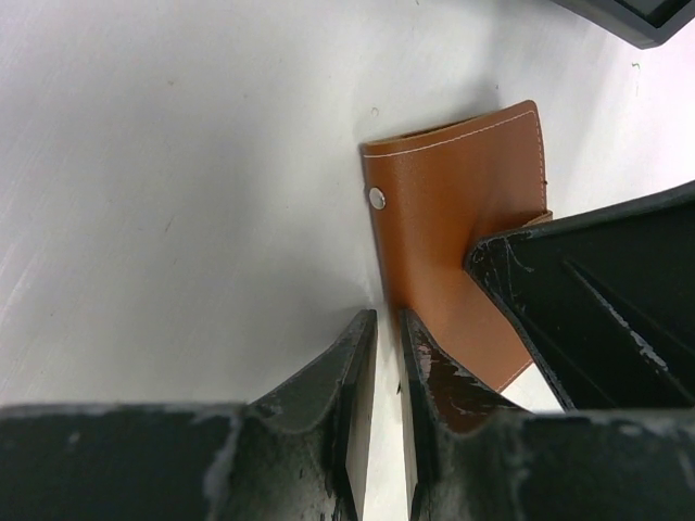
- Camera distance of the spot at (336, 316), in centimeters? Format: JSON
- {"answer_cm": 14.5}
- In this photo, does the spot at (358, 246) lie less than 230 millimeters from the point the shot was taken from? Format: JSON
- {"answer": true}
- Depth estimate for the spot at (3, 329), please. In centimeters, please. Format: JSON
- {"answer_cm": 9.8}
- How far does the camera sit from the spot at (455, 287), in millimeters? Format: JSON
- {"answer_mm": 158}
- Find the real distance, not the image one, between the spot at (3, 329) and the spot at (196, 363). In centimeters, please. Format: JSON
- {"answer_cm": 4.0}
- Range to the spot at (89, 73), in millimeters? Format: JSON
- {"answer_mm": 99}
